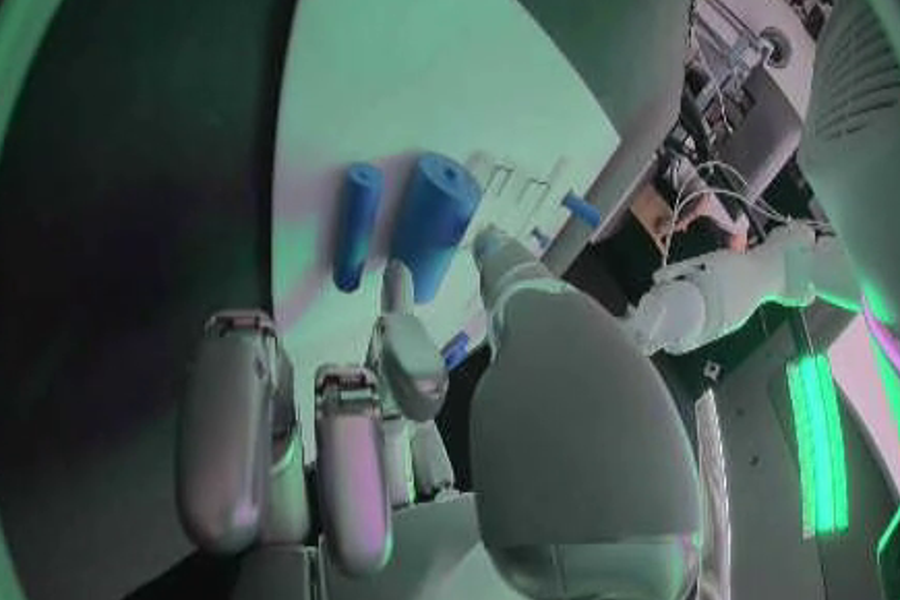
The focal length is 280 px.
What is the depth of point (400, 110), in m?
0.092
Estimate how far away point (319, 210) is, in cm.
9.8
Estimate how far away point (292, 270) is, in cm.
10.7
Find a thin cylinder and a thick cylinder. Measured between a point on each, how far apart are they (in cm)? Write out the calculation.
Thin cylinder: at (356, 226), depth ≈ 10.1 cm
Thick cylinder: at (435, 212), depth ≈ 11.3 cm
Gap across the image ≈ 3.1 cm
Depth gap = 11.3 − 10.1 = 1.2 cm
Total distance = √(gap across the image² + depth gap²) = √(3.1² + 1.2²) = 3.3 cm
